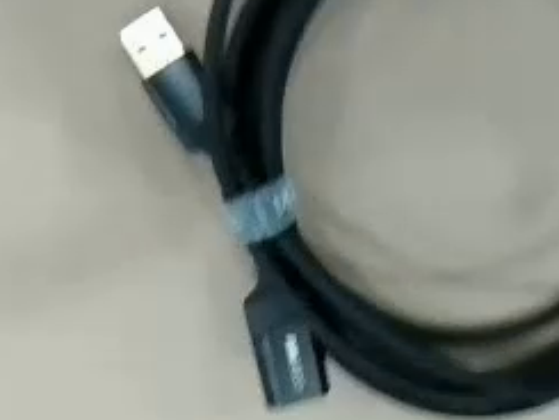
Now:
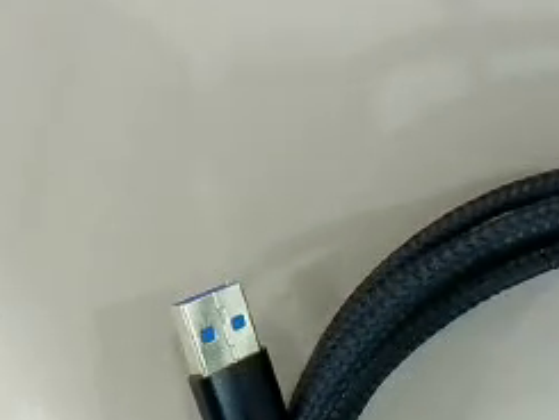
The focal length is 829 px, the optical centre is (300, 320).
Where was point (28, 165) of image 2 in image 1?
out of view
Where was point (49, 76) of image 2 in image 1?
out of view
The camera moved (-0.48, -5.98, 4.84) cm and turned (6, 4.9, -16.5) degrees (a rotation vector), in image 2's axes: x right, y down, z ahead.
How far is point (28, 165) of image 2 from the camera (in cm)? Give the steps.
Same point in image 1: out of view, so can't triangulate
Depth ~ 13.6 cm
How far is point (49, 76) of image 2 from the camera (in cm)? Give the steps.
Same point in image 1: out of view, so can't triangulate
Depth ~ 13.1 cm
